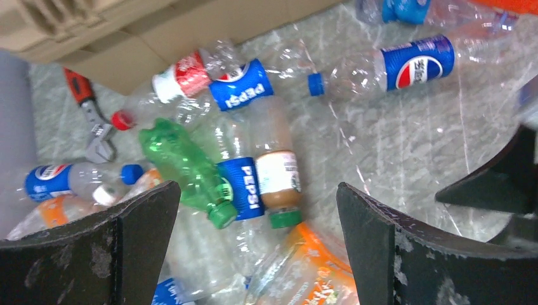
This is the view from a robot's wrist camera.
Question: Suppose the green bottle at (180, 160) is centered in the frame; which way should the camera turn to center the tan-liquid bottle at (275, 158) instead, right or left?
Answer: right

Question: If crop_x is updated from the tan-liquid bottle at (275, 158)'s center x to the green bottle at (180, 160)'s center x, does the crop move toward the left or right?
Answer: left

